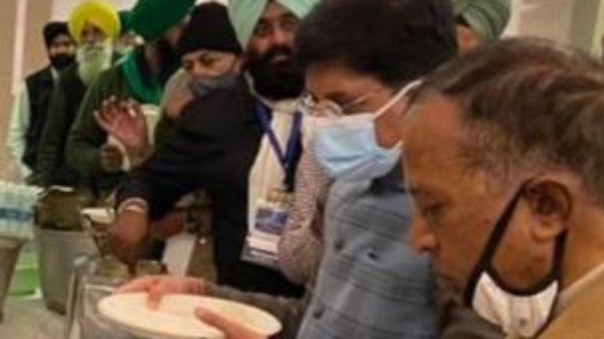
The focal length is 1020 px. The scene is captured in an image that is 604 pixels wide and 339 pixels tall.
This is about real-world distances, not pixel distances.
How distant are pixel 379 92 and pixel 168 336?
41cm

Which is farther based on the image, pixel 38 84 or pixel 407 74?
pixel 38 84

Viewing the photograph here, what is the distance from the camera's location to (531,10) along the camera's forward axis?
3.51m

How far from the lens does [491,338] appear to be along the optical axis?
113cm

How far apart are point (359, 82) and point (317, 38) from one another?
8 centimetres

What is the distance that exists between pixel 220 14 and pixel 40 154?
1155mm

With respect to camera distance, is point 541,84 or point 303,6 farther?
point 303,6

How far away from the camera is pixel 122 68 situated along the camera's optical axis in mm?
3100

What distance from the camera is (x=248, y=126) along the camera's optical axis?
210cm

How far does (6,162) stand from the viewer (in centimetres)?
371

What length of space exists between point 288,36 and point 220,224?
41 cm

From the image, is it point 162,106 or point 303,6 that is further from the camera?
point 162,106

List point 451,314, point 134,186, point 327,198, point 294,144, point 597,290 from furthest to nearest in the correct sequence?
point 134,186 > point 294,144 > point 327,198 > point 451,314 > point 597,290

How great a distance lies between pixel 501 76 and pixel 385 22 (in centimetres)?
60

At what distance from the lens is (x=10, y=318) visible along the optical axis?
2390mm

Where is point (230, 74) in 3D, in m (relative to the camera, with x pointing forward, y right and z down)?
(2.29, -0.16, -0.21)

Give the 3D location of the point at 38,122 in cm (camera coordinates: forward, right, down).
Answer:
(365, -96, -17)

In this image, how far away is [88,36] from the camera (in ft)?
11.3

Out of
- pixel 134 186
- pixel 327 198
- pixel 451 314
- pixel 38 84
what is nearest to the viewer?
pixel 451 314

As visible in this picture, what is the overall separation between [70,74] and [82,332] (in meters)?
1.67

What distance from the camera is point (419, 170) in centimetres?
78

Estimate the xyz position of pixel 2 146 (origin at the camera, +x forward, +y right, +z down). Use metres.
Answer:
(3.82, -1.14, -0.09)

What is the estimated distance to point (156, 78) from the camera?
120 inches
